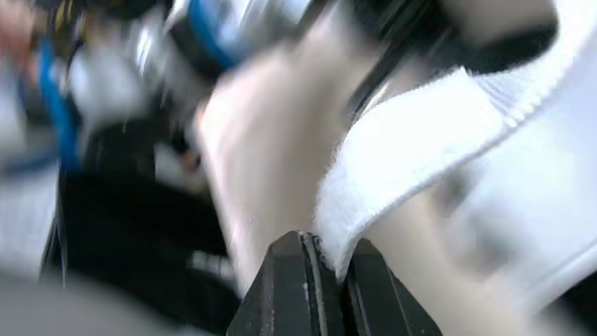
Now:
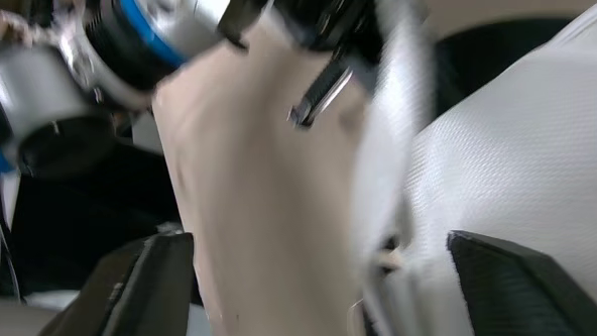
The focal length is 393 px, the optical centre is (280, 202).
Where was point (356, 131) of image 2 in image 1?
hidden
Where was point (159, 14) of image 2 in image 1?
[227, 22]
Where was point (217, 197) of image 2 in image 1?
[265, 196]
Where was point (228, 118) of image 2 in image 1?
[276, 125]
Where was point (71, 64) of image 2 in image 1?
[143, 67]
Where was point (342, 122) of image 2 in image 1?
hidden
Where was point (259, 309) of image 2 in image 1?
hidden
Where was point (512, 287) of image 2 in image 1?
on the gripper
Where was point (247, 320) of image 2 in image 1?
hidden
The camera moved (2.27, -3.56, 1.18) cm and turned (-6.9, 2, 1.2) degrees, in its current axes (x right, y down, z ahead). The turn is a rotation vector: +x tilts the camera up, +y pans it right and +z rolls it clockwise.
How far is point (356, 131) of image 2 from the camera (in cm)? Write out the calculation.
Match in image 1: hidden, so can't triangulate
Depth by eye ≈ 19.8 cm
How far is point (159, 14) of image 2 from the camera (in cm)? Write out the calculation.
Match in image 1: (227, 22)
Lens distortion: small
Without the rotation = (227, 22) rotated by (6.9, -2, -1.2) degrees = (204, -39)
Disparity in y = -39 − 14 = -53 px
Pixels from centre = -39 − 202 = -241 px
Depth = (focal length × move down − pixels from centre × move ahead) / disparity = (393 × (-3.56) − (-241) × 1.18) / (-53) = (-1399.08 − (-284.38)) / (-53) = -1114.7 / (-53) = 21.0 cm
